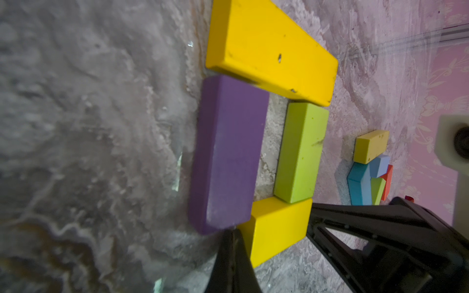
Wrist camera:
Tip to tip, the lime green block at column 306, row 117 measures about 59 millimeters.
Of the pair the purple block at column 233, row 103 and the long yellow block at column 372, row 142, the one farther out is the long yellow block.
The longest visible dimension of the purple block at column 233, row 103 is 60 millimeters.
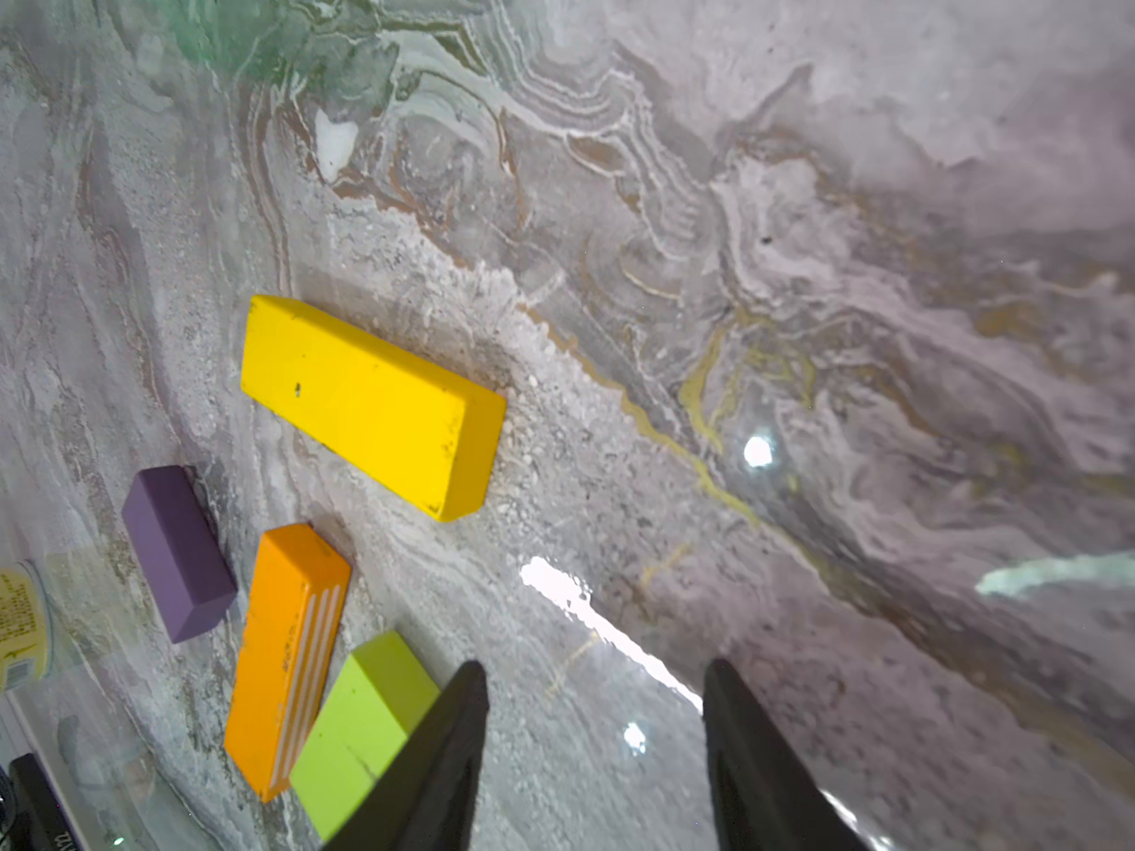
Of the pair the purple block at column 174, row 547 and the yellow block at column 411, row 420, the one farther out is the purple block.
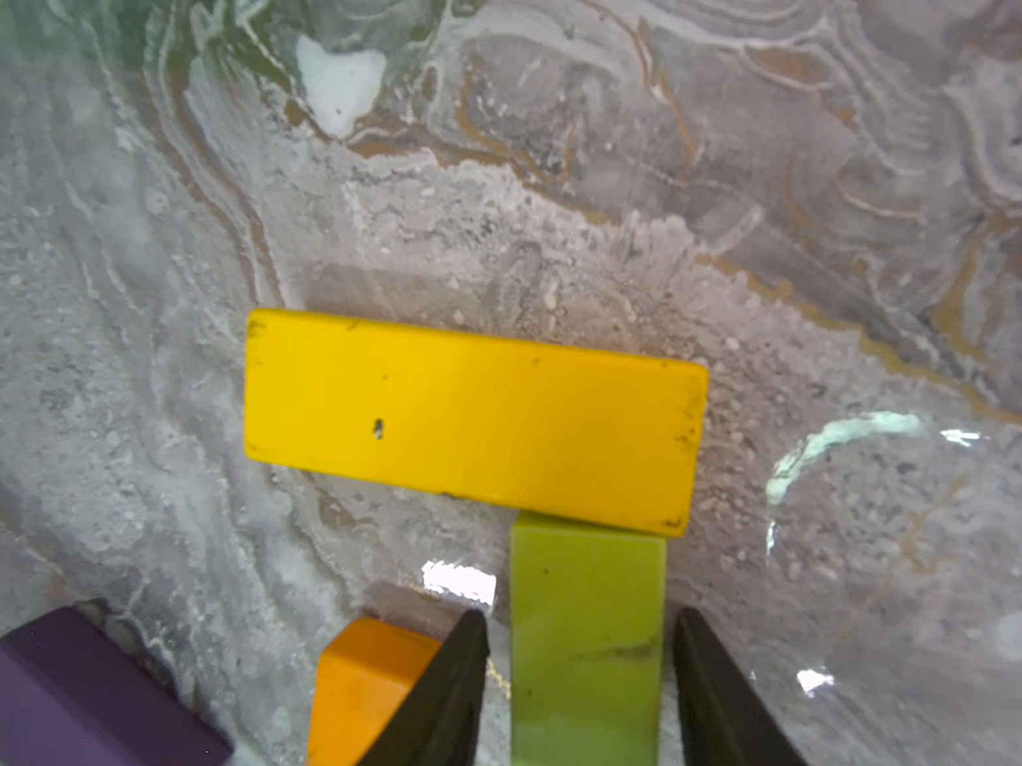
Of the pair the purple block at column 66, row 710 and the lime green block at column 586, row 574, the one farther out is the purple block.
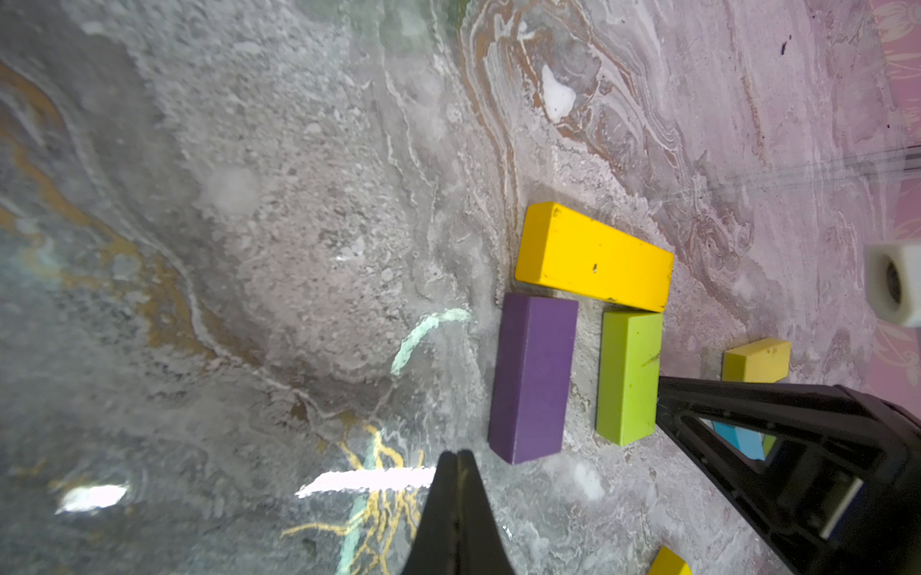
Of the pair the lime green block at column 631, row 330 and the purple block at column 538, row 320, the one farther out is the lime green block.
